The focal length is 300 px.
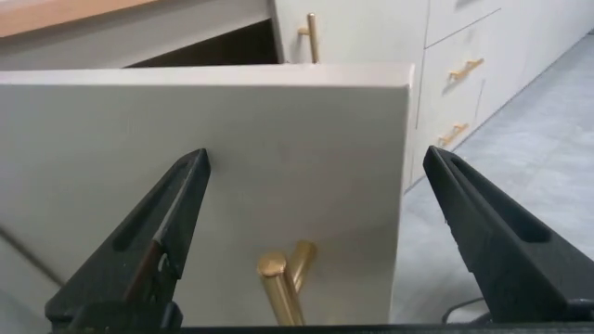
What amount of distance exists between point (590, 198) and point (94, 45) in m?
1.439

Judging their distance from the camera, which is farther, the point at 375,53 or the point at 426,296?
the point at 426,296

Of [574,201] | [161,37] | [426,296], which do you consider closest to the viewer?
[161,37]

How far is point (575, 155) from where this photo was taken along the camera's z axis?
1201mm

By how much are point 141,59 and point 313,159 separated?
317 mm

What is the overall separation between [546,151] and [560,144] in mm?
95

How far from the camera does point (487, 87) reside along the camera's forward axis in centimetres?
121.0

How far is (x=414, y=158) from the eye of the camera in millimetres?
961

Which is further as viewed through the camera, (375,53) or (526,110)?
(526,110)

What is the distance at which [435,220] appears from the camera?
1.017 m

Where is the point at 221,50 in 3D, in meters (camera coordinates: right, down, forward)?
(-0.107, -0.173, 0.438)

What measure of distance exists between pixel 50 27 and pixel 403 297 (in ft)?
2.977

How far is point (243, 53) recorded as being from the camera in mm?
461

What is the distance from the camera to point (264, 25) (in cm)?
45.8

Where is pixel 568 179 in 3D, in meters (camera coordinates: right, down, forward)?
(1.001, 0.033, 1.103)

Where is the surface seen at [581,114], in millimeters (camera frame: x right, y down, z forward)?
(1338, -262, 1409)

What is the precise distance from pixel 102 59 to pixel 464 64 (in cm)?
102.2

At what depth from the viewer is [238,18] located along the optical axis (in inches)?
15.87

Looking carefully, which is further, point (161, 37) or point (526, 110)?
point (526, 110)

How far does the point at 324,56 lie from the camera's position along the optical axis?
0.537 meters

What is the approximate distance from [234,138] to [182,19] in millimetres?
308

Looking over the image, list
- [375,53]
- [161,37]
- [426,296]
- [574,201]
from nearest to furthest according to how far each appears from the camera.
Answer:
[161,37], [375,53], [426,296], [574,201]

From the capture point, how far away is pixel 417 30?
710 mm
